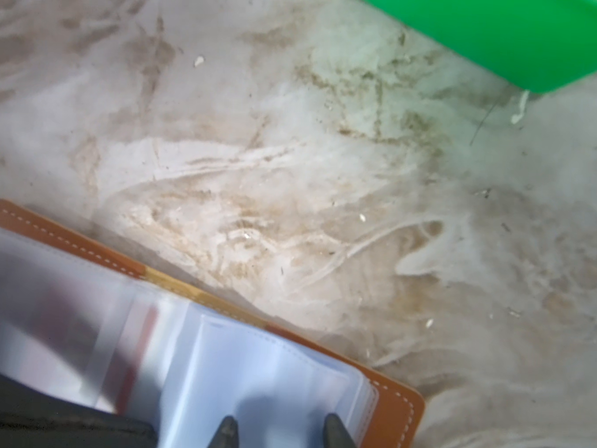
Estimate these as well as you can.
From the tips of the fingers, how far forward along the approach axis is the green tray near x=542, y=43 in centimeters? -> The green tray near x=542, y=43: 3.4cm.
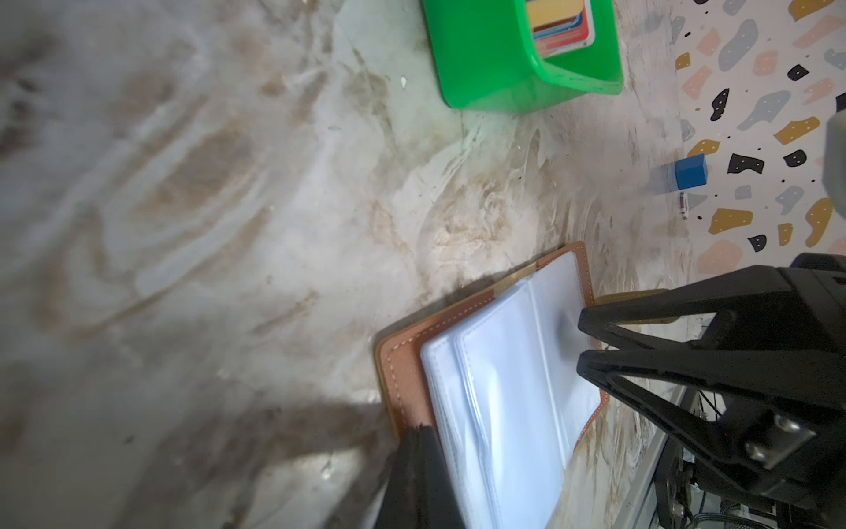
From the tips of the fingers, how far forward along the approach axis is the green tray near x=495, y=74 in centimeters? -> The green tray near x=495, y=74: 5.3cm.
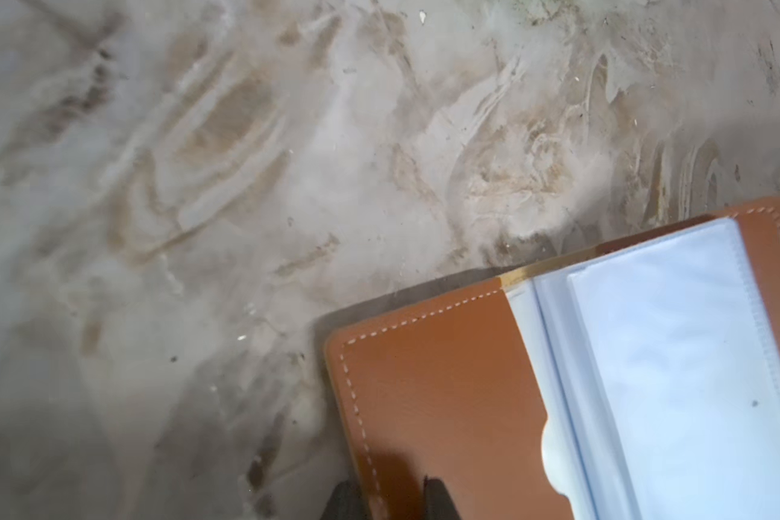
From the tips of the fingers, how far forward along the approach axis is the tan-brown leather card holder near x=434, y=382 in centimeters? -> The tan-brown leather card holder near x=434, y=382: 1.9cm.
